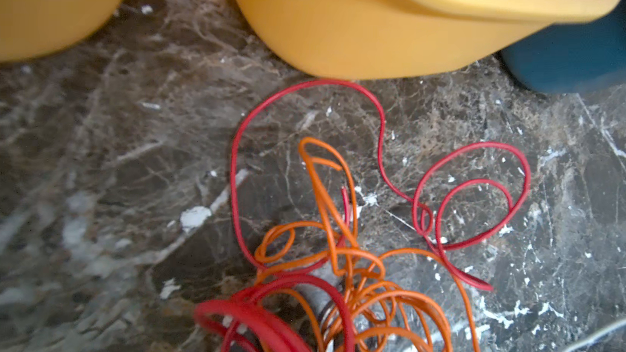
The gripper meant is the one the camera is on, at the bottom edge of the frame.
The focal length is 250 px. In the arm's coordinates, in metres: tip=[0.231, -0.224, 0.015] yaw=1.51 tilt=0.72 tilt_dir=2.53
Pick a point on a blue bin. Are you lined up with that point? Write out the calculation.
Blue bin: at (602, 62)
Going straight down, the gripper lands at: (311, 328)
Gap right in the image ≈ 0.148 m
Gap up in the image ≈ 0.120 m
Image right, in the arm's axes = (cos(yaw), sin(yaw)) = (cos(1.51), sin(1.51)) = (0.061, 0.998)
Image up, in the arm's axes = (-sin(yaw), cos(yaw)) = (-0.998, 0.061)
Move = gap right × image right + gap up × image up = 0.148 × (0.061, 0.998) + 0.120 × (-0.998, 0.061) = (-0.111, 0.155) m
Goal = tip + move = (0.231, -0.224) + (-0.111, 0.155) = (0.120, -0.069) m
Length of the move = √((-0.111)² + 0.155²) = 0.191 m
Lined up (within 0.02 m)? 0.191 ≥ 0.02, so no
